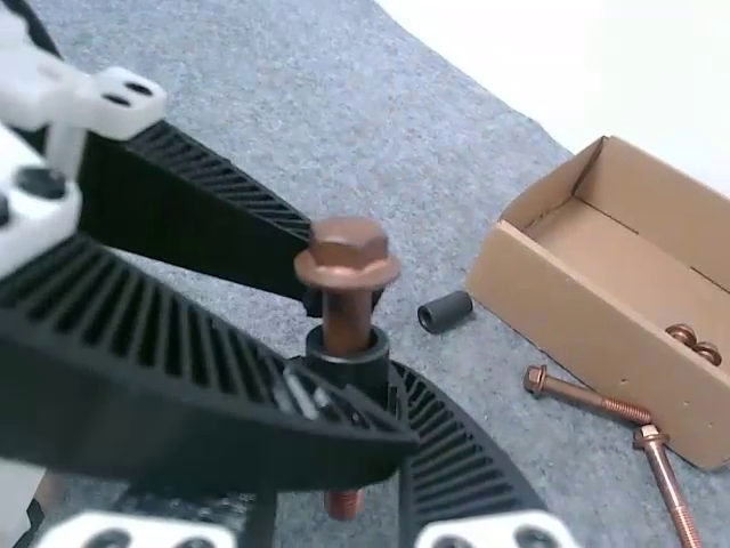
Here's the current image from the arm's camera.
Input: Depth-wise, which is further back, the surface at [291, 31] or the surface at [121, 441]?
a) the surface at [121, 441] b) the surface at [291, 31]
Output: b) the surface at [291, 31]
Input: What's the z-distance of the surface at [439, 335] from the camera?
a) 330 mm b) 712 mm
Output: a) 330 mm
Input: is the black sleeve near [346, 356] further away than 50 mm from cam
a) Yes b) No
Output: a) Yes
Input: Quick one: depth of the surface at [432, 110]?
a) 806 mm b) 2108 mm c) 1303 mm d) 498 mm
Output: d) 498 mm
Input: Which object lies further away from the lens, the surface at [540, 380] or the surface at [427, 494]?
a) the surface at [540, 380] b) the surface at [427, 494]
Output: a) the surface at [540, 380]
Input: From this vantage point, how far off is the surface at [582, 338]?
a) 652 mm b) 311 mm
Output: b) 311 mm
